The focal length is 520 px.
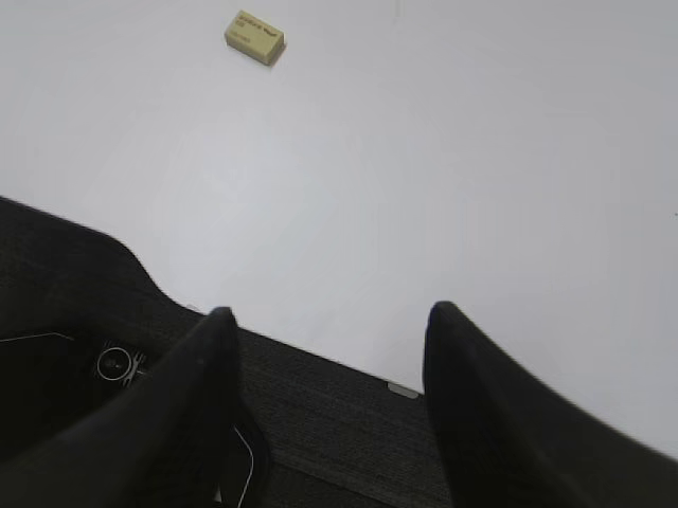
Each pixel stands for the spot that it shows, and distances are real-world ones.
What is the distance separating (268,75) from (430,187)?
0.414 feet

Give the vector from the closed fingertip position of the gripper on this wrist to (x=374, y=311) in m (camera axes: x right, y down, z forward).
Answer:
(0.020, 0.020, 0.180)

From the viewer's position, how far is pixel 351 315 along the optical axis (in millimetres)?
299

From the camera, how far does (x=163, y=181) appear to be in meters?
0.31

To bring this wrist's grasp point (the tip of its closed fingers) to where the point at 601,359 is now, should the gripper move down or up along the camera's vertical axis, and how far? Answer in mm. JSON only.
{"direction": "down", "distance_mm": 47}

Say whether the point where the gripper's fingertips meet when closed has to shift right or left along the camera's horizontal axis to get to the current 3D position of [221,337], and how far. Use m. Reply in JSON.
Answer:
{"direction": "left", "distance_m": 0.022}

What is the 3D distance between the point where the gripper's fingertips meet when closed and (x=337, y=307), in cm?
18.0

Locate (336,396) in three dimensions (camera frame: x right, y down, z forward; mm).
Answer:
(-9, 304, 973)

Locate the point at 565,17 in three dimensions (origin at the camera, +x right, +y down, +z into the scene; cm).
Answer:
(15.4, -14.9, 36.1)

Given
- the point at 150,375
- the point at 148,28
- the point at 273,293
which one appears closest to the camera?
the point at 150,375

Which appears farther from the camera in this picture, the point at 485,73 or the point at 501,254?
the point at 485,73

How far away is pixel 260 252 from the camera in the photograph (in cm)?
30.5

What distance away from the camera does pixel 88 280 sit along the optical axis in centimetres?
98.4

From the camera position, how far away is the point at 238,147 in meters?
0.32

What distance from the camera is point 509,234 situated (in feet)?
1.04

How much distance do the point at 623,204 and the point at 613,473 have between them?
30.9 cm

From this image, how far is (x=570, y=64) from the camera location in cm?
35.2

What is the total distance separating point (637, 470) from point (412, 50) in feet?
1.06

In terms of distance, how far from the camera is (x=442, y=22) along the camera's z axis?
354 mm

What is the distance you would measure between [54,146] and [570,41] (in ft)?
1.11

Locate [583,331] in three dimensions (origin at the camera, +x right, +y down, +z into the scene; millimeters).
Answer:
(141, 57, 306)

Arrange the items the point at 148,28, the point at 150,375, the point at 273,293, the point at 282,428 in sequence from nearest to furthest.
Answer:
the point at 150,375
the point at 273,293
the point at 148,28
the point at 282,428

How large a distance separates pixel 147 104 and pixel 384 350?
20.8cm

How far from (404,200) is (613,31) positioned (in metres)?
0.20

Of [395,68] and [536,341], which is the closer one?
[536,341]

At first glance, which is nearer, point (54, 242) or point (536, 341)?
point (536, 341)

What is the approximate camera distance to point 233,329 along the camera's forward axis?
10.8 centimetres
